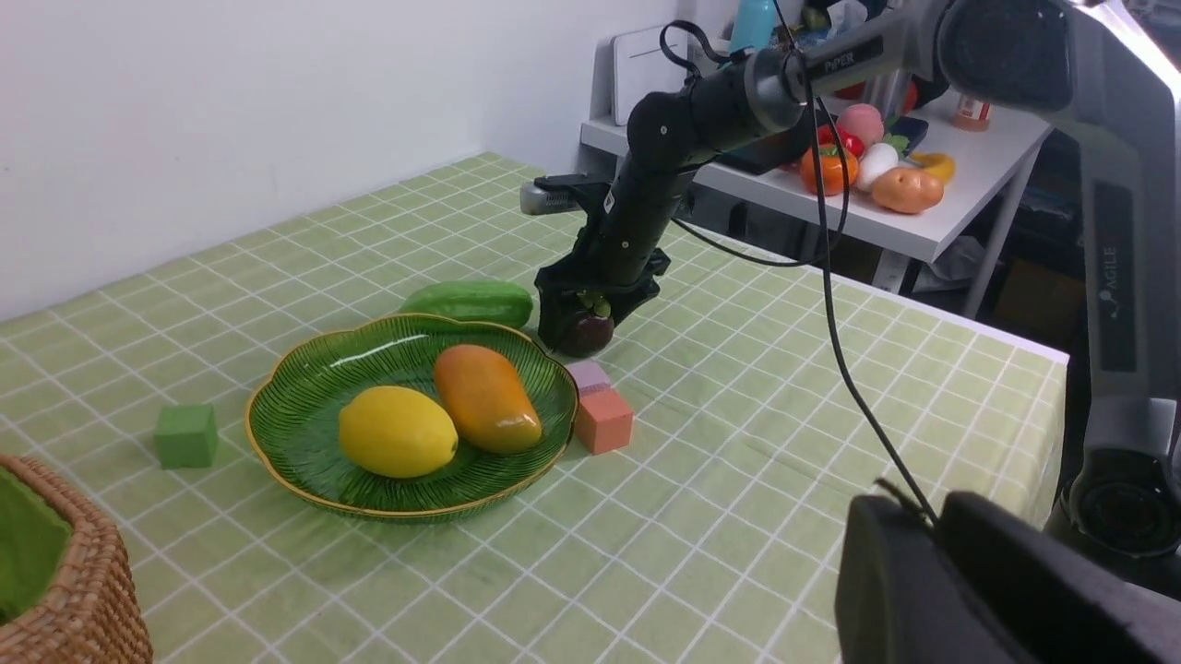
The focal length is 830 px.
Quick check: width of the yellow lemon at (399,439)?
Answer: Approx. 0.079 m
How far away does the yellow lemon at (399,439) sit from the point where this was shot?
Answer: Approx. 0.569 m
